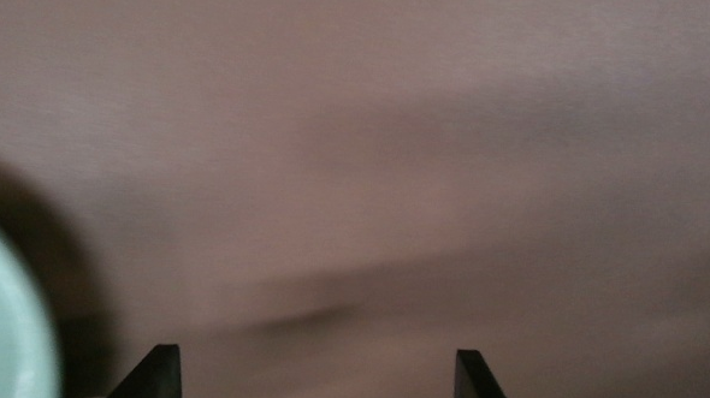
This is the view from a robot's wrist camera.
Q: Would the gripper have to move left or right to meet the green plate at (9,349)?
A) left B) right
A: A) left
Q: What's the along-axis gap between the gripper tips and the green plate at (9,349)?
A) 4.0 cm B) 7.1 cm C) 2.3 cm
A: A) 4.0 cm
